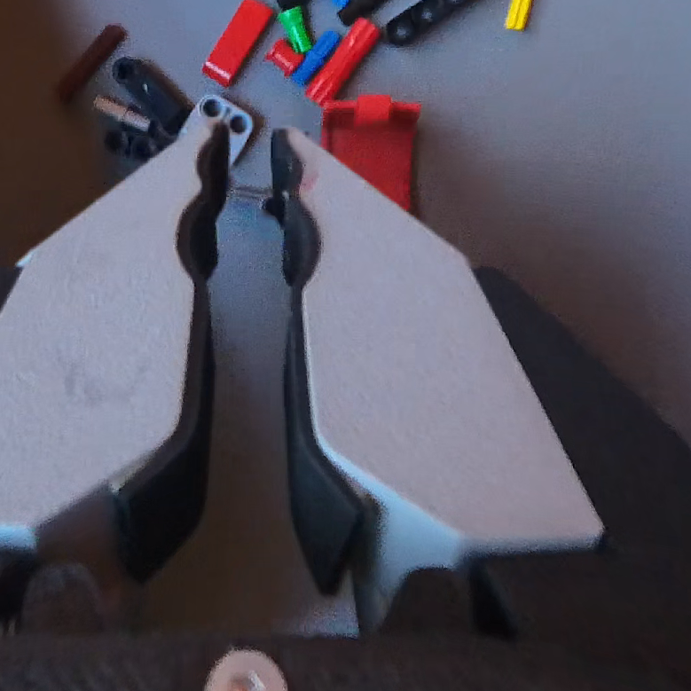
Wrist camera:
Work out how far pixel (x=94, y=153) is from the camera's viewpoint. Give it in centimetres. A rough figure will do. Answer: 18 cm.
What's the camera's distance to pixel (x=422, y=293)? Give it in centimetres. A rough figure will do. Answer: 9 cm.
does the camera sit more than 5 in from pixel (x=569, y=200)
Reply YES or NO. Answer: YES.
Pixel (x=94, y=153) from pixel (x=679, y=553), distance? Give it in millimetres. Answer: 162 mm.
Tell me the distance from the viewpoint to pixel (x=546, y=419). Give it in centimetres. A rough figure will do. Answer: 8 cm.
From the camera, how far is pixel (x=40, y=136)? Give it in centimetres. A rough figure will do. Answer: 18 cm.
